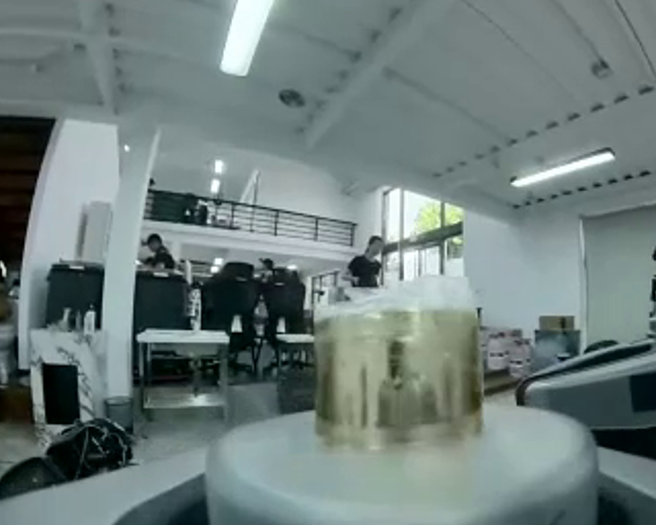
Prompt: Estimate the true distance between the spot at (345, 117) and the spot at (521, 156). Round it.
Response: 232 centimeters.

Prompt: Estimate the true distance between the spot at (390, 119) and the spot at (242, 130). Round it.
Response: 159 centimeters.

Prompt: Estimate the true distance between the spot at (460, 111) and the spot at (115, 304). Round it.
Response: 375 centimeters.

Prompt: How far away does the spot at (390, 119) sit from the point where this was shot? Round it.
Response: 319 centimeters.

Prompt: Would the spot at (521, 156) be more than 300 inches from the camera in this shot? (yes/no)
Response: No.

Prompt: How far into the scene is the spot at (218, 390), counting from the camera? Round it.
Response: 294 centimeters.

